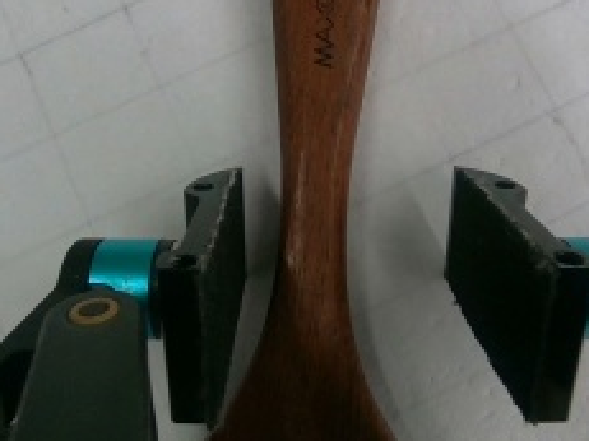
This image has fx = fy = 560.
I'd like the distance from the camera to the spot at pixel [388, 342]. approx. 4.2 inches
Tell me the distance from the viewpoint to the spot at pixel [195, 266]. approx. 2.6 inches
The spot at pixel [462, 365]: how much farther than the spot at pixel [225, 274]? approx. 1.1 inches
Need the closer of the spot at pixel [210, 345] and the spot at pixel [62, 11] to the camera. the spot at pixel [210, 345]
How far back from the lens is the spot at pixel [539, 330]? approx. 2.7 inches
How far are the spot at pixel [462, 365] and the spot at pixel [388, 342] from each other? approx. 0.6 inches
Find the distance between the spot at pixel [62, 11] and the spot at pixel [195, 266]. approx. 3.1 inches
